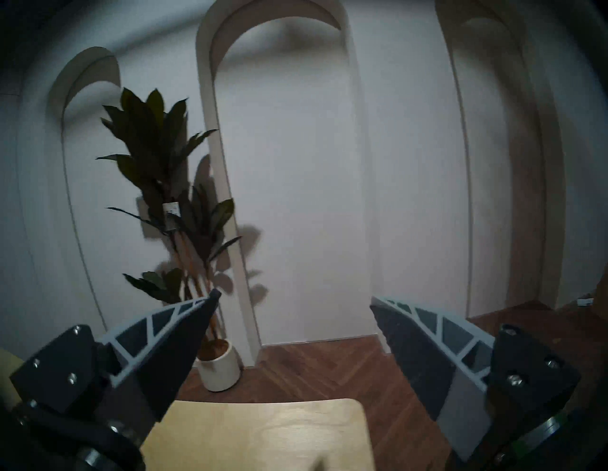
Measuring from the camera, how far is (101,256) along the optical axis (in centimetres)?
149.1

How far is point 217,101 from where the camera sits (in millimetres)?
1271

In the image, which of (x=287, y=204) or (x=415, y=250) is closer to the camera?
(x=415, y=250)

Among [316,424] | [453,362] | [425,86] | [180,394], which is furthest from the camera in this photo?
[180,394]

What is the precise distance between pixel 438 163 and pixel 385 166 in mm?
270

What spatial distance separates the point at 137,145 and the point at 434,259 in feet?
4.881

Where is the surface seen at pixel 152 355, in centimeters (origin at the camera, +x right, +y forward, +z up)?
(-4.6, 6.5, -3.8)

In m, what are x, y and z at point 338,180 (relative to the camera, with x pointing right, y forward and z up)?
(0.234, 1.309, 0.307)

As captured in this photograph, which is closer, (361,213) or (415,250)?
(415,250)

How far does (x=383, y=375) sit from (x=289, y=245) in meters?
0.886

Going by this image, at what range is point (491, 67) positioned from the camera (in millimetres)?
1117

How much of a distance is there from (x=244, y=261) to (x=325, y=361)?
77.6 cm

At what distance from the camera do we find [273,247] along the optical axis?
1.415 m

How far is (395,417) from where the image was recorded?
2.866 feet

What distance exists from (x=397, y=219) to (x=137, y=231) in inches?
62.51

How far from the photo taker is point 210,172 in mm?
1152

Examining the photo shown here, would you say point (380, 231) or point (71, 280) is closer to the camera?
point (380, 231)

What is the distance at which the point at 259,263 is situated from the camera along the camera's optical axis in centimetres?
144.3

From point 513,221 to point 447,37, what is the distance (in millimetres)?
1233

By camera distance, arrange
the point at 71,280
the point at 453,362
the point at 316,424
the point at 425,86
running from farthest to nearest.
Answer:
the point at 71,280 > the point at 425,86 > the point at 316,424 > the point at 453,362

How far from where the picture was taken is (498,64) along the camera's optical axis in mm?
1105

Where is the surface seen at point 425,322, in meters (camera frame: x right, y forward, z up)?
(0.046, 0.078, -0.032)

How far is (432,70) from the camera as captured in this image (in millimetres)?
993
